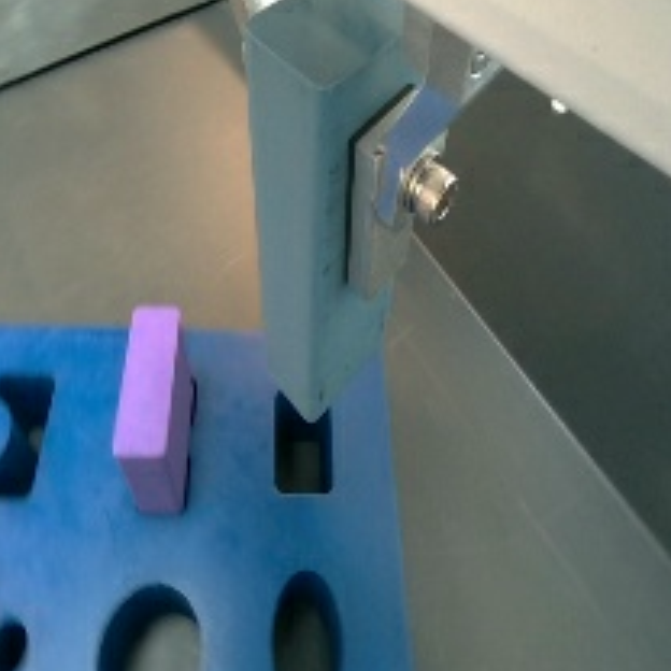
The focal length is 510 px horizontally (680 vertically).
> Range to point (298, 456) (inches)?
11.8 inches
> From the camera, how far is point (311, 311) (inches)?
6.2 inches
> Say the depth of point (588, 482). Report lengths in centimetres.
32.4 centimetres
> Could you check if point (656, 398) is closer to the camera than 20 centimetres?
No
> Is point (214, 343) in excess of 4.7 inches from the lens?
Yes
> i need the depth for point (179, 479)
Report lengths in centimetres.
22.2 centimetres
